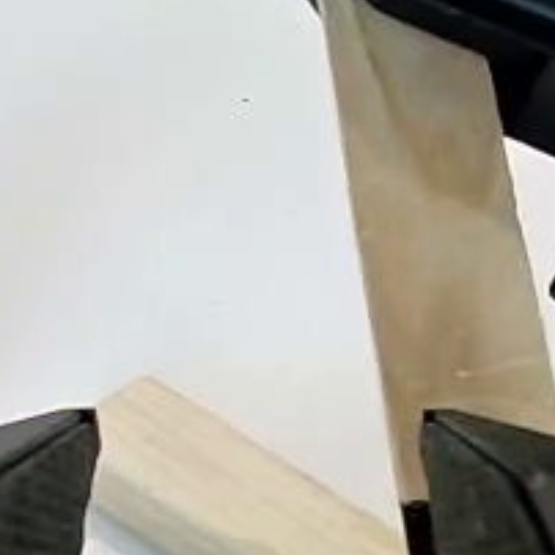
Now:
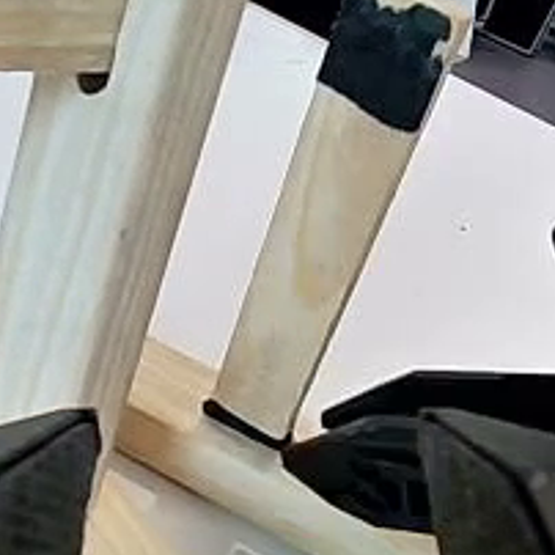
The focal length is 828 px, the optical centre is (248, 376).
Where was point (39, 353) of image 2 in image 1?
out of view
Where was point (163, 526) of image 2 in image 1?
out of view
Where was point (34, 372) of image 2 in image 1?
out of view
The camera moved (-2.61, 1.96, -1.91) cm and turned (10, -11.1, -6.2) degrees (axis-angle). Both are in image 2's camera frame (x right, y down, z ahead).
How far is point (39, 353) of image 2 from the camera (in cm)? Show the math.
Same point in image 1: out of view, so can't triangulate
Depth by eye ≈ 17.3 cm
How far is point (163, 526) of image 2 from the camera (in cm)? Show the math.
Same point in image 1: out of view, so can't triangulate
Depth by eye ≈ 23.4 cm
